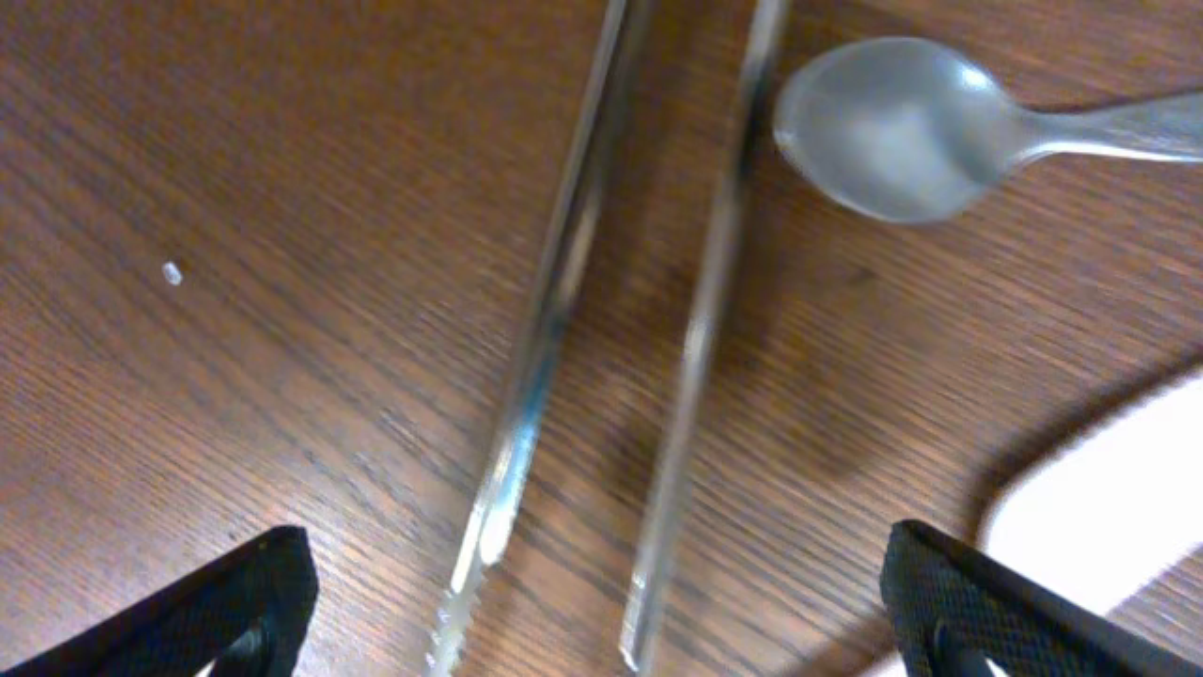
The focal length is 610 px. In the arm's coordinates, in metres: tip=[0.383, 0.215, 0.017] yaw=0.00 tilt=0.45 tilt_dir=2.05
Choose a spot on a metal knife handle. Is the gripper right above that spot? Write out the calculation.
Metal knife handle: at (670, 488)
Where the gripper would land: (629, 500)
Offset right in the image ≈ 0.008 m
Offset up in the image ≈ 0.004 m
Image right, in the arm's axes = (cos(yaw), sin(yaw)) = (cos(0.00), sin(0.00)) = (1.000, 0.000)
Image up, in the arm's axes = (-sin(yaw), cos(yaw)) = (0.000, 1.000)
Move = offset right × image right + offset up × image up = 0.008 × (1.000, 0.000) + 0.004 × (0.000, 1.000) = (0.008, 0.004) m
New position = tip + move = (0.383, 0.215) + (0.008, 0.004) = (0.391, 0.219) m
Length of the move = √(0.008² + 0.004²) = 0.009 m
Lined up (within 0.02 m)? 0.009 < 0.02, so yes
